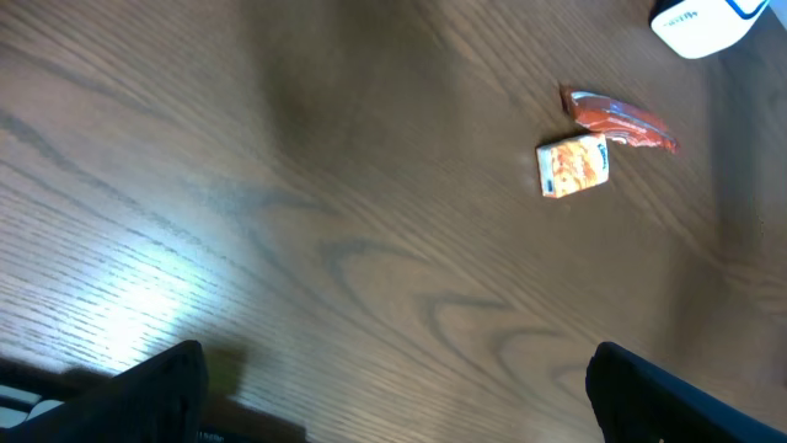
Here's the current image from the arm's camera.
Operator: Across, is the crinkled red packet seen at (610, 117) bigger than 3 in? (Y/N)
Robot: N
